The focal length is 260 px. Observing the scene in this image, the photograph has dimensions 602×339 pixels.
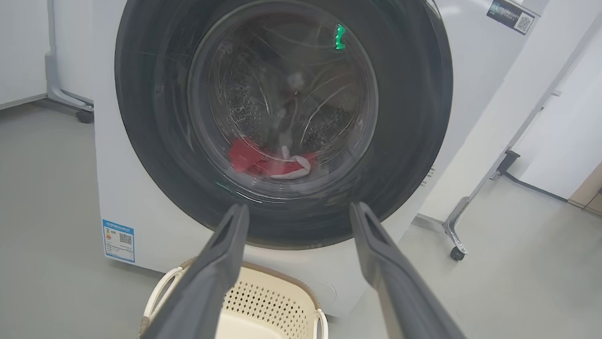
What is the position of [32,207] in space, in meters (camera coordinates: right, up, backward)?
(-0.613, -0.086, -0.558)

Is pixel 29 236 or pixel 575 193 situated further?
pixel 575 193

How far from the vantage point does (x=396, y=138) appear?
351 millimetres

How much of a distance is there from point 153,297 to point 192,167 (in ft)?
0.612

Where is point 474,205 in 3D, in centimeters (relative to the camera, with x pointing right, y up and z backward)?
(103.8, -21.7, -157.9)

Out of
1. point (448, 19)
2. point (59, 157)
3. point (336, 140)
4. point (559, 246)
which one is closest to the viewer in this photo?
point (448, 19)

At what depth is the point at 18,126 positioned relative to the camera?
2.530ft

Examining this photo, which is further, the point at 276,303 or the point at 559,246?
the point at 559,246

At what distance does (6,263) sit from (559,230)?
2.618m

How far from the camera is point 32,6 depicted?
0.668 metres

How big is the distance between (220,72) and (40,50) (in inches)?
32.07

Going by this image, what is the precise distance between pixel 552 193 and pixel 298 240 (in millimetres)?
3236

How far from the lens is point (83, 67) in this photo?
81.8 centimetres

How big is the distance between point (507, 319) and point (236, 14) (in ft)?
3.641

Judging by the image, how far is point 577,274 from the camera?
4.173ft

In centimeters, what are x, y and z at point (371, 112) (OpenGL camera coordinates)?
(9.6, 7.7, -36.2)

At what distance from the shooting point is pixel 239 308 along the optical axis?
499 millimetres

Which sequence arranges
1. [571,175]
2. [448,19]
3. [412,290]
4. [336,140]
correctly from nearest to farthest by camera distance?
[412,290], [448,19], [336,140], [571,175]

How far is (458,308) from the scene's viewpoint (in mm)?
785

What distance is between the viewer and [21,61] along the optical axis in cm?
71.3

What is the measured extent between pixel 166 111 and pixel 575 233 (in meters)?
2.617

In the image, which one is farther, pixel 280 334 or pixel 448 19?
pixel 280 334

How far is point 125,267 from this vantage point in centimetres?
52.3
